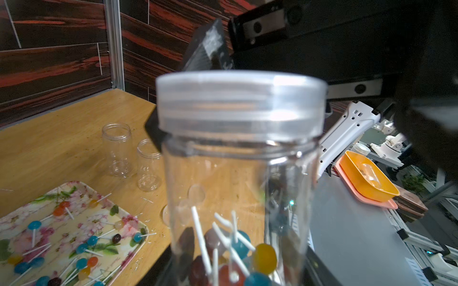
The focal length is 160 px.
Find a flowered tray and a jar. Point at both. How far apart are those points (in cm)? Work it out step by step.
Flowered tray: pixel (62, 231), depth ≈ 28.5 cm
Jar: pixel (116, 134), depth ≈ 35.7 cm
Difference across the image ≈ 17.2 cm
Depth difference = 35.7 - 28.5 = 7.2 cm
Straight-line distance = sqrt(difference across the image^2 + depth difference^2) = sqrt(17.2^2 + 7.2^2) = 18.6 cm
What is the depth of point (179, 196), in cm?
6.8
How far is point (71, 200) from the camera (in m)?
0.32
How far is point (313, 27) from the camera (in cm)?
8.1
